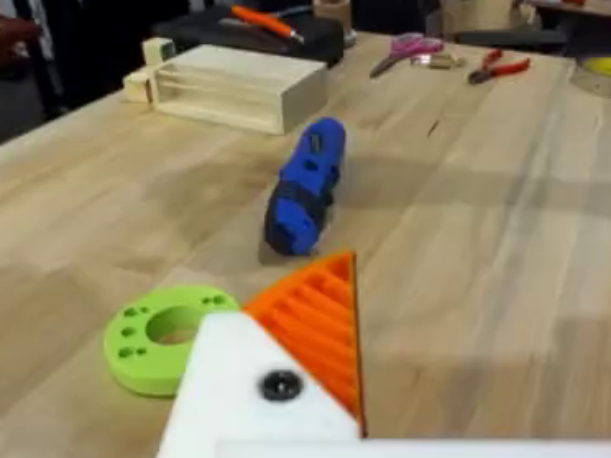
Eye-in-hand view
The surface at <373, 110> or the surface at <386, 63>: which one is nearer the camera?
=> The surface at <373, 110>
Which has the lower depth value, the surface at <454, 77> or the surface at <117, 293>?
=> The surface at <117, 293>
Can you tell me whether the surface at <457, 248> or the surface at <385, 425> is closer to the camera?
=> The surface at <385, 425>
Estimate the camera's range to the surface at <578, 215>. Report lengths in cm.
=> About 52.0 centimeters
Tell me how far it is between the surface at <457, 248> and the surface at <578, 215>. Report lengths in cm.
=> About 12.8 centimeters
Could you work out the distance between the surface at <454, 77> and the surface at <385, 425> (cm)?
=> About 60.8 centimeters
